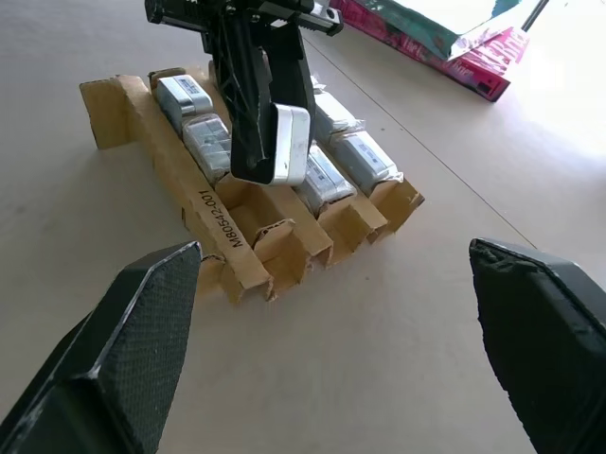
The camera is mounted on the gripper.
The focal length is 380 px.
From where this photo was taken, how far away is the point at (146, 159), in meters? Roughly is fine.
0.27 m or so.
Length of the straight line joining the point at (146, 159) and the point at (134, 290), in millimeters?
Around 223 mm.
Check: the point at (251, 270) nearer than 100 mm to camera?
no
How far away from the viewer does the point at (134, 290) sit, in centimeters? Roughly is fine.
I'd estimate 7 cm.
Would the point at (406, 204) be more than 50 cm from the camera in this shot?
no
